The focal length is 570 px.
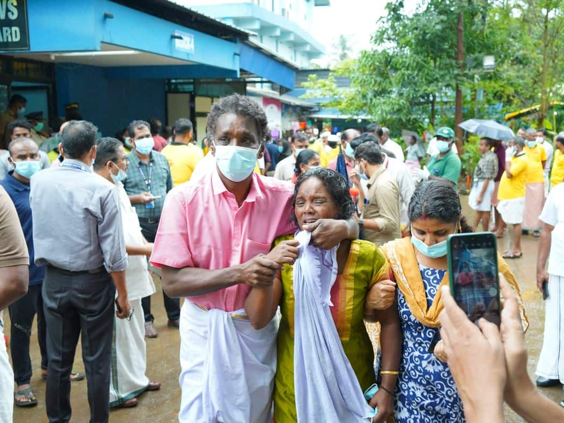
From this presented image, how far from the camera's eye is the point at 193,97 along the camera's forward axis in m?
12.7

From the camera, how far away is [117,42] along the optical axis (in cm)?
699

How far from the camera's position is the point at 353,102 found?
725 inches

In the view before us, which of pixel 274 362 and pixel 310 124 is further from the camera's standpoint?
pixel 310 124

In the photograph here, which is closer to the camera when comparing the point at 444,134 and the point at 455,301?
the point at 455,301

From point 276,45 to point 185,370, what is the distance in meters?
36.6

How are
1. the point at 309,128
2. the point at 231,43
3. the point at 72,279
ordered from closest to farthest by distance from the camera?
the point at 72,279 → the point at 231,43 → the point at 309,128

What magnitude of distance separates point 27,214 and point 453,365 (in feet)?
12.8

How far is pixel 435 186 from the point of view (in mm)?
2492

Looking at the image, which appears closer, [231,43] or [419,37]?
[231,43]

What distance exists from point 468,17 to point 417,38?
1.65 m

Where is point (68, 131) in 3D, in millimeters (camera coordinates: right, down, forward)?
(-1366, -513, 3703)

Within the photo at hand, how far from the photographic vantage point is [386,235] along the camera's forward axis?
16.9 ft

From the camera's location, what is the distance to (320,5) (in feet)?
159

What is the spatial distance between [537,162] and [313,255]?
361 inches

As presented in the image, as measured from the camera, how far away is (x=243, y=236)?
2354 millimetres

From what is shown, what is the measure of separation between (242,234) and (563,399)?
3.44 m

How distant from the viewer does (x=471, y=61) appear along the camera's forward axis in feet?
53.8

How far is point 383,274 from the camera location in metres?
2.47

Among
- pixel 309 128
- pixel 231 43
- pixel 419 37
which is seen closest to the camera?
pixel 231 43

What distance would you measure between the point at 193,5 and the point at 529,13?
1924cm

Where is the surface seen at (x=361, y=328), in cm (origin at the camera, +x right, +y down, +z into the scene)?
(34, 51, 248)

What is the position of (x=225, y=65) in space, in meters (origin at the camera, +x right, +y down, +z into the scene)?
(-1.01, -2.64, 10.40)
